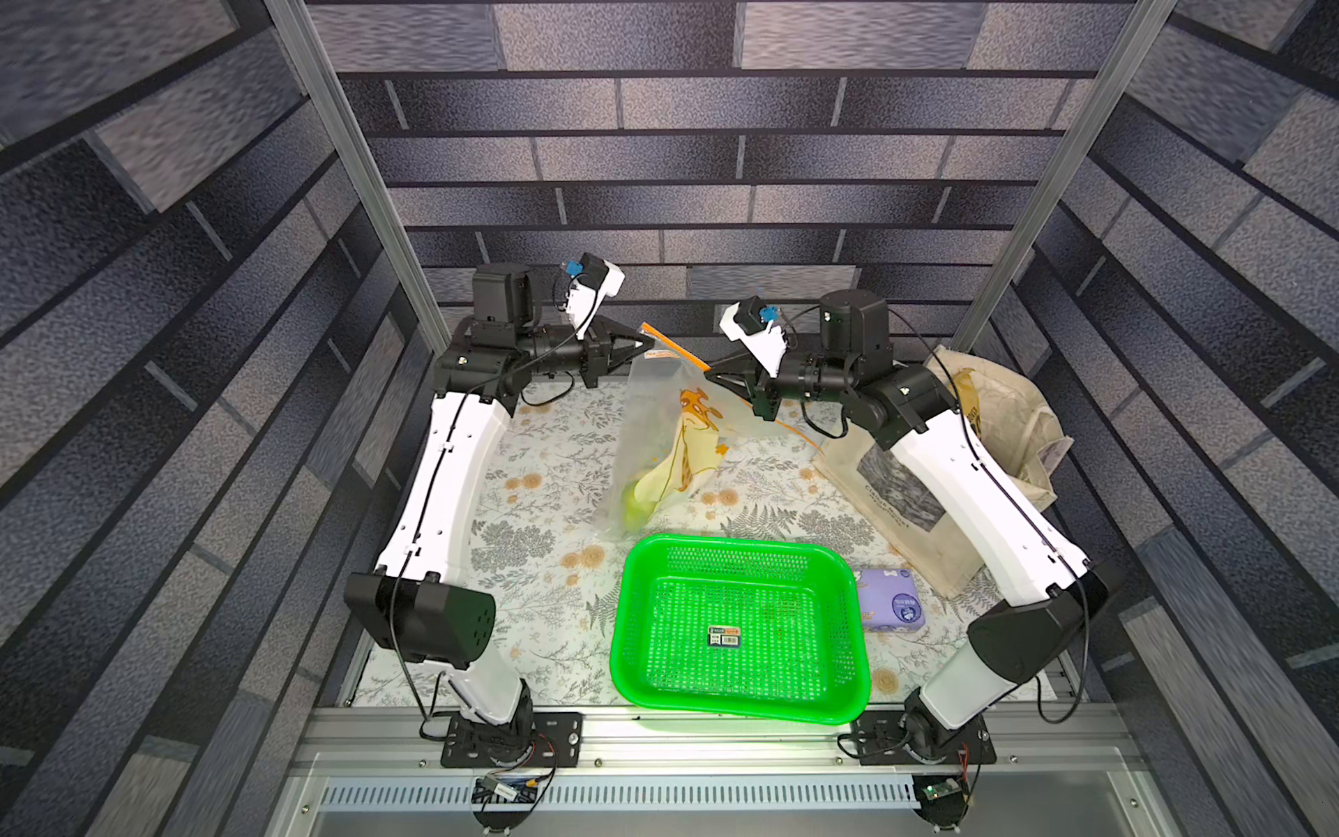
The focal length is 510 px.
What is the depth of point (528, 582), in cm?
91.5
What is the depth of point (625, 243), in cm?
100.5
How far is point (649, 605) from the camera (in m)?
0.884
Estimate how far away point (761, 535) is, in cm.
97.4
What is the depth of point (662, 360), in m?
0.685
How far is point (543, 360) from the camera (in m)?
0.597
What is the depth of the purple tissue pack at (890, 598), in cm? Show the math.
Opposite edges: (890, 568), (890, 628)
Real size: about 9.6 cm
Apparent size = 628 - 568 = 60 px
Depth = focal length * real size / apparent size = 510 * 9.6 / 60 = 81.6 cm
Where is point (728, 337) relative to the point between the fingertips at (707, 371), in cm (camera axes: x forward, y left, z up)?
-9.6, -1.8, 2.8
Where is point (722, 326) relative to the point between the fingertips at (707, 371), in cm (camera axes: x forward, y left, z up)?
-10.1, -1.1, 4.1
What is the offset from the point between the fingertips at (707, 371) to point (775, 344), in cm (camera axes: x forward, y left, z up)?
-10.1, -7.1, 2.0
